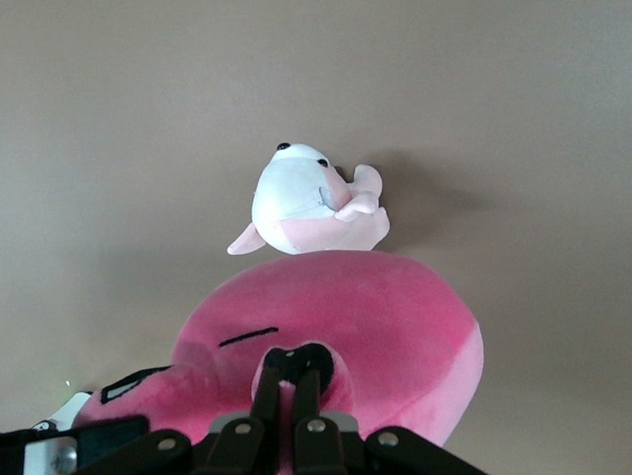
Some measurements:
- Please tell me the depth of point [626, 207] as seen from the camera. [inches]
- 16.8 inches
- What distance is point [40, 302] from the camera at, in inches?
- 38.4 inches
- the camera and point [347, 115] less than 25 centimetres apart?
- no
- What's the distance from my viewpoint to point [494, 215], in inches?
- 19.2 inches
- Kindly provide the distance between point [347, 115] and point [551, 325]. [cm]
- 34.4 centimetres
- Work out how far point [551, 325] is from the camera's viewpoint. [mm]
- 489 millimetres
